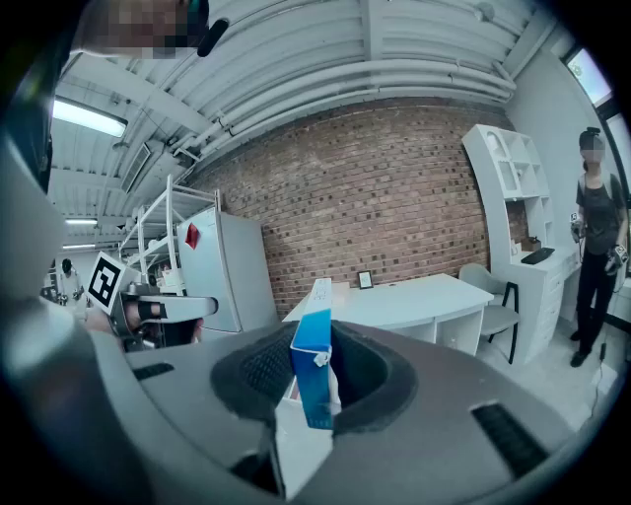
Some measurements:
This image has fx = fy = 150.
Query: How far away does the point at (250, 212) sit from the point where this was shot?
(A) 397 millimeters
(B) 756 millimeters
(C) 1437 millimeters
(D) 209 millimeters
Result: (C)
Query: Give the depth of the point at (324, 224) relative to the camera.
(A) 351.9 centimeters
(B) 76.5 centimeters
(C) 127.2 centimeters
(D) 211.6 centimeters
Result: (C)
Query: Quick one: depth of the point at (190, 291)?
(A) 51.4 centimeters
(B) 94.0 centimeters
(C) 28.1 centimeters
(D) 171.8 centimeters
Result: (B)
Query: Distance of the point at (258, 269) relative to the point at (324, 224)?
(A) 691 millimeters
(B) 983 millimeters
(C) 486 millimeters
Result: (A)
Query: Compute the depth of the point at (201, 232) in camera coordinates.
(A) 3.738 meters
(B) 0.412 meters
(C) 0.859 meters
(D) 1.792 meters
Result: (C)
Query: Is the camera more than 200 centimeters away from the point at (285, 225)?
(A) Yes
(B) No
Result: (B)
